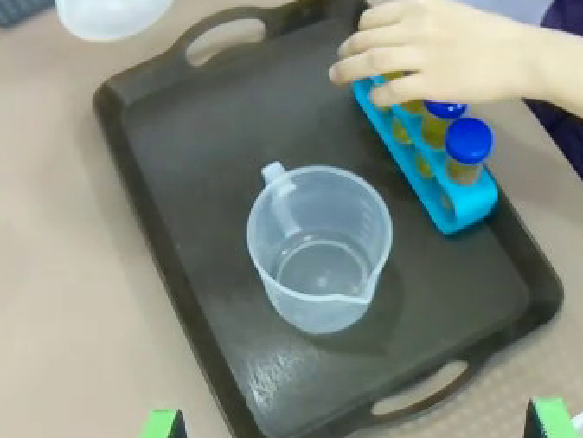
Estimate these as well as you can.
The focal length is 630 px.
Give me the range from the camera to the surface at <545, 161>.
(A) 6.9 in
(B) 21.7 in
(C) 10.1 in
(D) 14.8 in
B
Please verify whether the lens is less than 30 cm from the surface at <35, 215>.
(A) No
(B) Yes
A
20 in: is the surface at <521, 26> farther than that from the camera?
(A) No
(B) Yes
A
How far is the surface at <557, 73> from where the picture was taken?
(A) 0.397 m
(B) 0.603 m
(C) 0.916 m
A
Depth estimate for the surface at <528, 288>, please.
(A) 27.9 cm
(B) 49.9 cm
B
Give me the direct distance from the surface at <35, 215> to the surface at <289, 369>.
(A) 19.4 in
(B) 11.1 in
B
